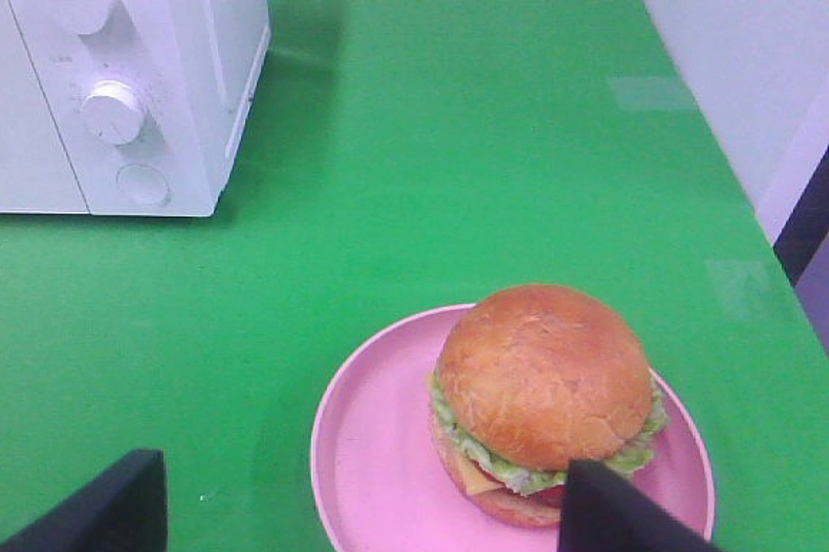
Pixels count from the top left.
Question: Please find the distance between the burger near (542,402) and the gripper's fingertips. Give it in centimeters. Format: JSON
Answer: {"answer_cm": 19.3}

